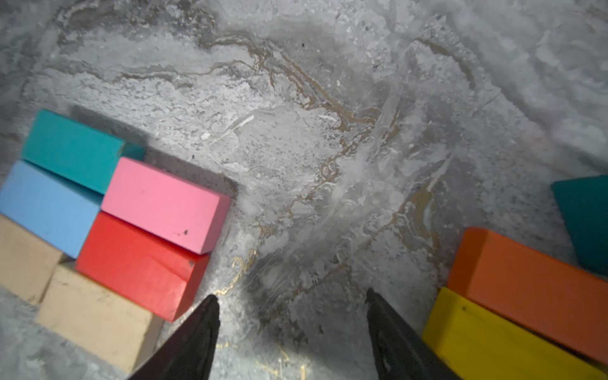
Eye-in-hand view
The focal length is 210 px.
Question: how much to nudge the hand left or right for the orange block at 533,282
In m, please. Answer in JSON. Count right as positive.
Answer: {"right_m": 0.099}

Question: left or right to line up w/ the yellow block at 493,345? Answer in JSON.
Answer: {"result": "right"}

